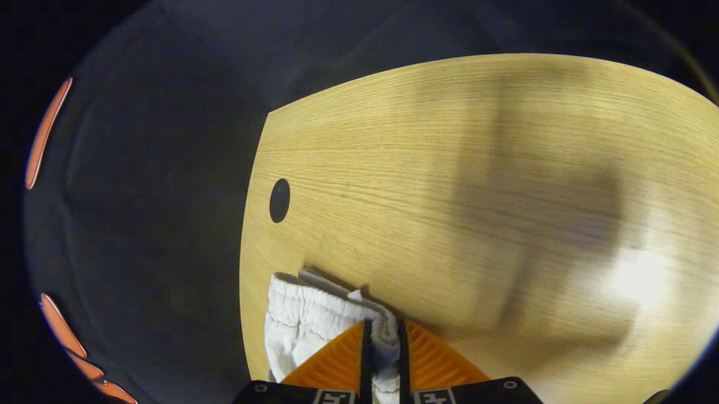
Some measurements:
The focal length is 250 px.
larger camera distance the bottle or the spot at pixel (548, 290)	not in frame
the spot at pixel (506, 189) z distance from camera	107 mm
gathered elastic waistband position in the image	(306, 315)
